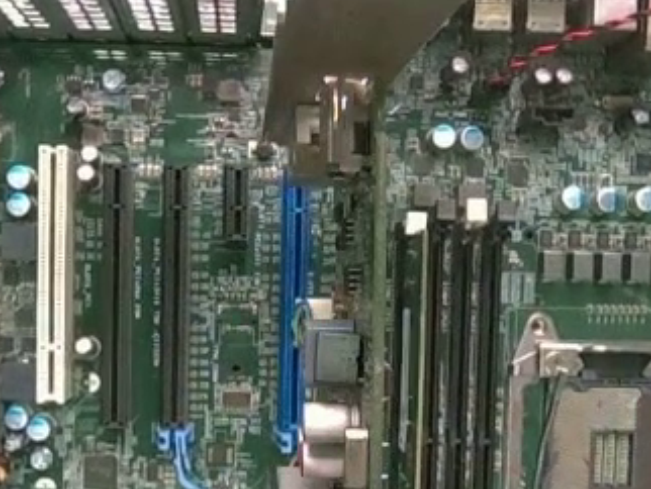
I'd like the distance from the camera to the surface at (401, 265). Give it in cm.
27.9 cm, roughly.
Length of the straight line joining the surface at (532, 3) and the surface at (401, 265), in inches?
Around 3.8 in.
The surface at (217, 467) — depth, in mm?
I'd estimate 273 mm.
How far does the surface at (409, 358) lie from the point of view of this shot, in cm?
Roughly 27.9 cm.
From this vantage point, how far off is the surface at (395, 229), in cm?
It's roughly 28.2 cm from the lens.
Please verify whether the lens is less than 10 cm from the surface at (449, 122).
No
